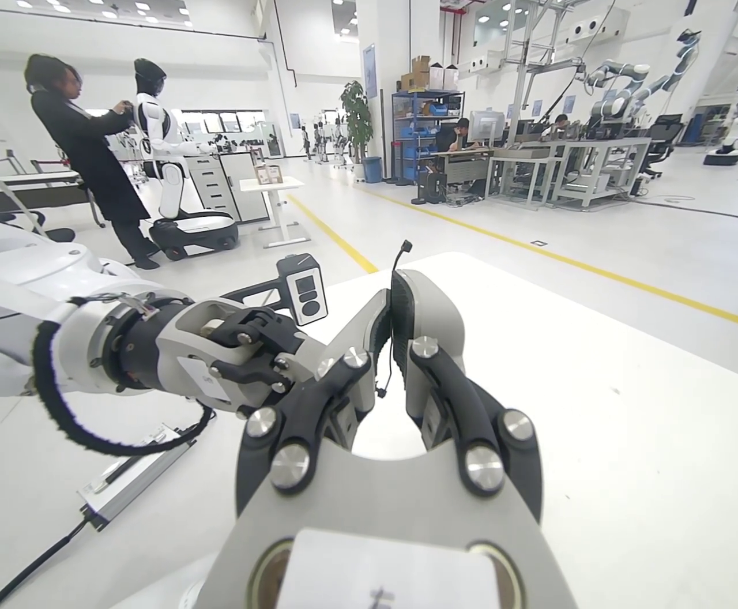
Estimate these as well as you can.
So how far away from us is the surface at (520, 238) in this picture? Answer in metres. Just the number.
2.720
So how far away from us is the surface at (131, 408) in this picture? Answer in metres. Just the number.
1.156
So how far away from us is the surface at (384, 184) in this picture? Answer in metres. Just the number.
5.658
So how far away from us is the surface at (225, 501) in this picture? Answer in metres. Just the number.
0.813
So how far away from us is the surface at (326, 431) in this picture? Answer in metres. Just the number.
0.071
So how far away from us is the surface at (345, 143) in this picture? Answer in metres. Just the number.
6.304
